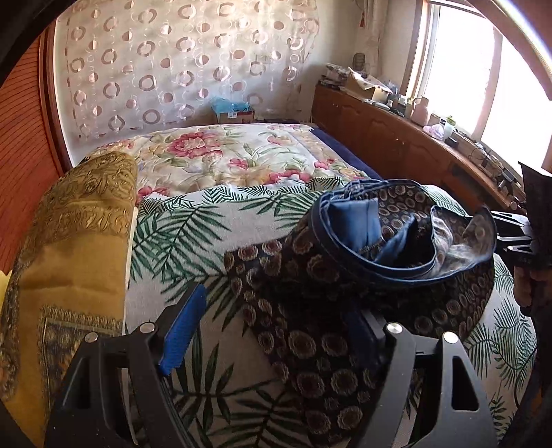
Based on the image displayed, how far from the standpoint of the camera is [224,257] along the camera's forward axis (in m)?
0.165

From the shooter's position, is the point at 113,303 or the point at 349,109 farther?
the point at 349,109

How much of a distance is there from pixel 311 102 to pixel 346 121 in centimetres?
47.3

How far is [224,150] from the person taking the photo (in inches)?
33.44

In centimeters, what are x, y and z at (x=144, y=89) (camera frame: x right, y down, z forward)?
(-97.3, -102.3, 113.7)

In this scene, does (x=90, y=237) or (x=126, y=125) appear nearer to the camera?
(x=90, y=237)

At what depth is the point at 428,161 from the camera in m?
0.978

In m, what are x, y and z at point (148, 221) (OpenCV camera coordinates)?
(-0.126, -0.003, 0.186)

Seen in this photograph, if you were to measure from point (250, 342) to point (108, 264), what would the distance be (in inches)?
4.19

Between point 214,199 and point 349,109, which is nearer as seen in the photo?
point 214,199

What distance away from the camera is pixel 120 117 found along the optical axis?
1.178 m

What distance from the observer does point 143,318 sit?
0.121 metres

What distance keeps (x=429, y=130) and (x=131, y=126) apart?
2111 mm

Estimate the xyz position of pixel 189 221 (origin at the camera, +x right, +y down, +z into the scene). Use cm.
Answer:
(-8.2, -0.2, 19.2)

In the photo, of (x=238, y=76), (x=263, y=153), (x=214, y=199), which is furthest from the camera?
(x=238, y=76)

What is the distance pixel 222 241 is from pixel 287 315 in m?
0.091

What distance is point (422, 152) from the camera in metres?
1.003

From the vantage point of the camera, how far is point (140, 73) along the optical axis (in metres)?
1.029

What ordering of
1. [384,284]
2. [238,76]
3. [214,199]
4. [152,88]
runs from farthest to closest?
[238,76] > [152,88] > [214,199] > [384,284]

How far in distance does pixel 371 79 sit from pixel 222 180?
1597 millimetres

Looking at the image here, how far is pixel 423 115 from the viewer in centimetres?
105.4

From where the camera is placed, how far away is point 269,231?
19.7cm

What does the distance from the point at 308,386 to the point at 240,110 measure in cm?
171.2
